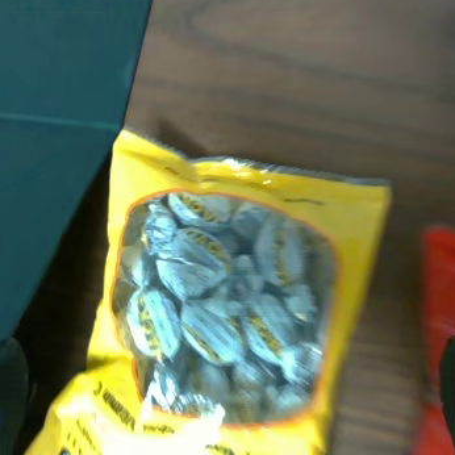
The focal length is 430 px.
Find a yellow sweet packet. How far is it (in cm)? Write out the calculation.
Location: (243, 237)
Endpoints: (106, 291), (345, 353)
Apparent size = √((345 − 106)² + (353 − 291)²) = 247 px
Real size ≈ 8.9 cm
Distance from the camera = focal length × real size ÷ apparent size = 430 × 8.9 ÷ 247 = 15.5 cm
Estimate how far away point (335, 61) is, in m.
0.19
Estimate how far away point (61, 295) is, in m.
0.19
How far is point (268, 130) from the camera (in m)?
0.19
